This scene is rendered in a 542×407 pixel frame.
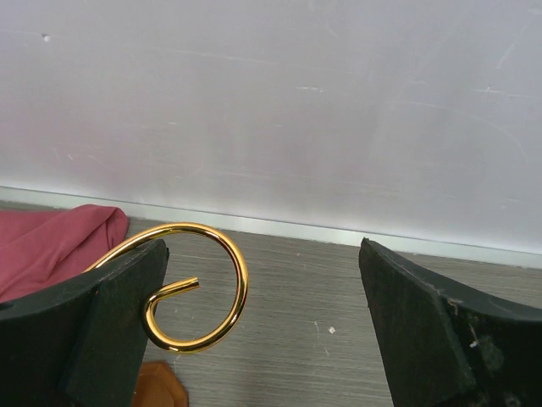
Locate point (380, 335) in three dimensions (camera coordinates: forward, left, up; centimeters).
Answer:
(12.4, -4.3, -4.8)

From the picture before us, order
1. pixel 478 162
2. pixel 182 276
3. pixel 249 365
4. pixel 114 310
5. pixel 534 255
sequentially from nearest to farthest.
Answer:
pixel 114 310 < pixel 478 162 < pixel 249 365 < pixel 182 276 < pixel 534 255

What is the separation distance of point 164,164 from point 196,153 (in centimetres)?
4.7

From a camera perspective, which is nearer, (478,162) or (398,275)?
(398,275)

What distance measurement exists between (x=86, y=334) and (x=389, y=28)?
22.5 cm

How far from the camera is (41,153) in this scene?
37.5cm

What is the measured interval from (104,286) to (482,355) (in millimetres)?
94

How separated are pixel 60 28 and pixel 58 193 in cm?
27.5

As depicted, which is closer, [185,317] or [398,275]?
[398,275]

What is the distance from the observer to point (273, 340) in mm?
368

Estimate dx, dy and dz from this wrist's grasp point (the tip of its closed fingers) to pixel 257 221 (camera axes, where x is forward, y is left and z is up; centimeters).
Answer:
(28.9, 1.0, -0.1)

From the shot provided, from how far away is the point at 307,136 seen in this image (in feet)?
0.989

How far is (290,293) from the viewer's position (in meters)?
0.394

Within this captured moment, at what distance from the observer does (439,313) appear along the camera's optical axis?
0.081 m

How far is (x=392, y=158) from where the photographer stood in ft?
1.030

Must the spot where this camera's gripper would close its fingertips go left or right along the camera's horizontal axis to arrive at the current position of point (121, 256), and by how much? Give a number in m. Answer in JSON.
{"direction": "left", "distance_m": 0.051}

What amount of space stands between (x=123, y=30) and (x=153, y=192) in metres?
0.228

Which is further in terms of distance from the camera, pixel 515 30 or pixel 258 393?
pixel 258 393

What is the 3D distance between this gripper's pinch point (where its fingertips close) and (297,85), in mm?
153

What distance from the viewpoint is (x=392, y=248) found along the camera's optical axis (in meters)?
0.431

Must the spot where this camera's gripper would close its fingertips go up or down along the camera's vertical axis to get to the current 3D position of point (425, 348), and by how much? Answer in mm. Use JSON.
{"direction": "down", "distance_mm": 20}

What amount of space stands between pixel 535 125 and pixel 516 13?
10.6 cm

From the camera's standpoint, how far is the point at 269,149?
1.063 ft

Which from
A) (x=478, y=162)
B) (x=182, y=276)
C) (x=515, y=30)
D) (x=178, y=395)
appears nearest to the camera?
(x=515, y=30)

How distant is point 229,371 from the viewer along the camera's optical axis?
1.153ft

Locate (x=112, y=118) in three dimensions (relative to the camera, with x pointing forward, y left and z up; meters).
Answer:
(0.309, 0.144, 0.083)

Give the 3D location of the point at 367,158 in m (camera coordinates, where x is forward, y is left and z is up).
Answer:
(0.317, -0.096, 0.047)
